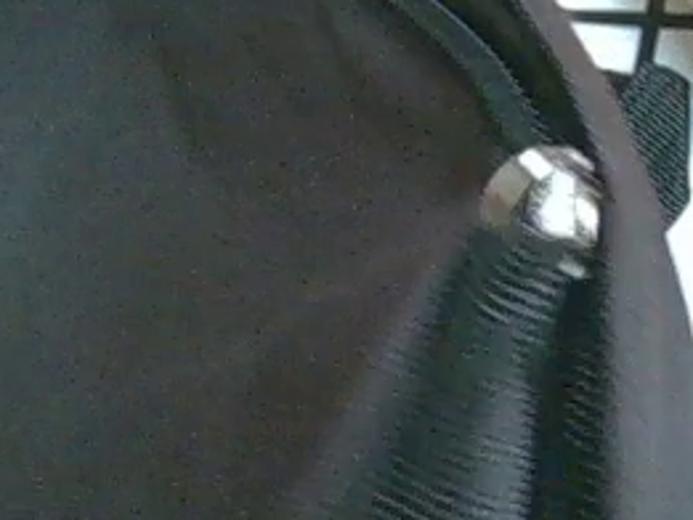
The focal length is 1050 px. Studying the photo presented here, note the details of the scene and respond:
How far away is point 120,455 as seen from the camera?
7.58 inches

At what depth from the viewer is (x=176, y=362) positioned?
0.634 feet

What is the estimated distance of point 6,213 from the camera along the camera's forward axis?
22.2 cm

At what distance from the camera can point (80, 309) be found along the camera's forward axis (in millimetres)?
207

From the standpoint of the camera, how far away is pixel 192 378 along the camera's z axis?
0.625ft
